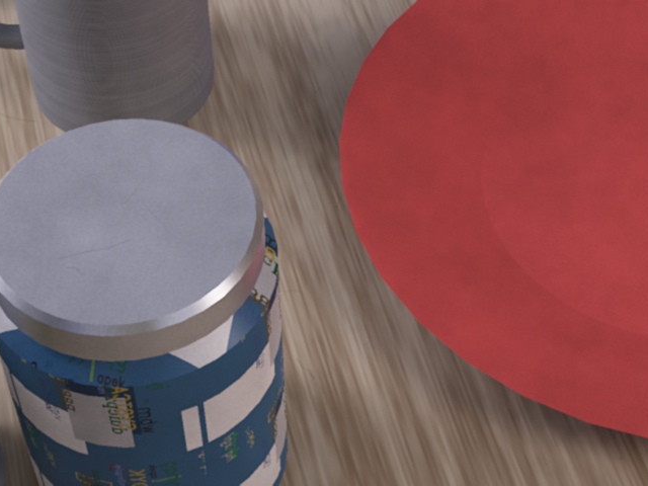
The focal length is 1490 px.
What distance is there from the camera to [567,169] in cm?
56.4

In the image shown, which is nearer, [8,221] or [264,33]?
[8,221]

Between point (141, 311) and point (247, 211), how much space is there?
4.2 cm

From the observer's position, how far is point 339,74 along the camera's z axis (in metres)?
0.603

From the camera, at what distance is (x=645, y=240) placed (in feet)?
1.777

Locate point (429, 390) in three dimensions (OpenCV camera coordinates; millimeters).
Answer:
(36, 50, 506)

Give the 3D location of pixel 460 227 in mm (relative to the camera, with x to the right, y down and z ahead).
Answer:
(49, -6, 541)

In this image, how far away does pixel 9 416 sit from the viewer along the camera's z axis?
0.500m

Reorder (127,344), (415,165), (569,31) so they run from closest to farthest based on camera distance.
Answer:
(127,344), (415,165), (569,31)

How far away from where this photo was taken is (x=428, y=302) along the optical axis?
0.504 meters

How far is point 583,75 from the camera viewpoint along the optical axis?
596 mm

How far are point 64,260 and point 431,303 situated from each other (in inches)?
6.26

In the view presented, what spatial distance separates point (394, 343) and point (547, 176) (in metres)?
0.095

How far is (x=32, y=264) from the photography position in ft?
1.261

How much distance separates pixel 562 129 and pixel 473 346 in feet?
0.406

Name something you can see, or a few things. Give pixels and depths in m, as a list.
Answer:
- jar [138,309]: 0.375 m

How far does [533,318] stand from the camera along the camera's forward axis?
513 mm

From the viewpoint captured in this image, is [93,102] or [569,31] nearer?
[93,102]
